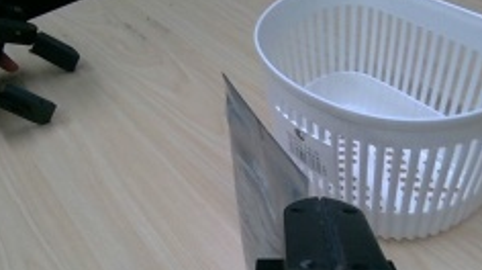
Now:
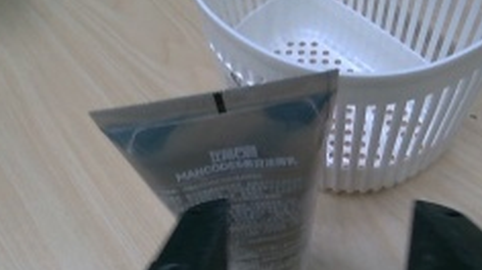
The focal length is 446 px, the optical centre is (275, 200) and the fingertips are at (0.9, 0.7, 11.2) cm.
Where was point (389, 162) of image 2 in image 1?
[434, 208]
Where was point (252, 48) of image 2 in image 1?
[320, 101]
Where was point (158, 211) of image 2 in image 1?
[218, 258]
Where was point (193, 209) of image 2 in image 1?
[291, 207]
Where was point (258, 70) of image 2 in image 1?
[323, 122]
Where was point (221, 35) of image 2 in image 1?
[289, 93]
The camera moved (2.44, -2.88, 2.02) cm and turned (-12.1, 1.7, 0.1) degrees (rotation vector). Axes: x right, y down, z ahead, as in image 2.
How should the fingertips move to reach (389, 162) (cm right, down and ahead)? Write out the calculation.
Same point in image 1: (434, 208)
Lens distortion: small
Corrected for the turn = (434, 208) rotated by (12.1, -1.7, -0.1) degrees = (422, 113)
Shift in y = 113 - 162 = -49 px
Pixels from centre = 113 - 200 = -87 px
Depth = (focal length * move down - pixels from centre * move ahead) / shift = (446 * (-2.88) - (-87) * 2.02) / (-49) = (-1284.48 - (-175.74)) / (-49) = -1108.74 / (-49) = 22.6 cm
Right of the camera = (x - centre x) * depth / focal length = (389 - 275) * 22.6 / 446 = 5.8 cm
Down from the camera = (y - centre y) * depth / focal length = (162 - 200) * 22.6 / 446 = -1.9 cm
From the fingertips = (right, down, depth) - fingertips = (5.8, -1.9, 22.6) - (0.9, 0.7, 11.2) = (4.9, -2.6, 11.4) cm
Between the fingers? no
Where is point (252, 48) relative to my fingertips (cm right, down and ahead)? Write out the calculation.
Same point in image 1: (320, 101)
Lens distortion: small
Corrected for the turn = (320, 101) rotated by (12.1, -1.7, -0.1) degrees = (309, -4)
Shift in x = 309 - 252 = 57 px
Pixels from centre = 309 - 275 = 34 px
Depth = (focal length * move right - pixels from centre * move ahead) / shift = (446 * 2.44 - 34 * 2.02) / 57 = (1088.24 - 68.68) / 57 = 1019.56 / 57 = 17.9 cm
Right of the camera = (x - centre x) * depth / focal length = (252 - 275) * 17.9 / 446 = -0.9 cm
Down from the camera = (y - centre y) * depth / focal length = (48 - 200) * 17.9 / 446 = -6.1 cm
From the fingertips = (right, down, depth) - fingertips = (-0.9, -6.1, 17.9) - (0.9, 0.7, 11.2) = (-1.8, -6.8, 6.7) cm
Between the fingers? no
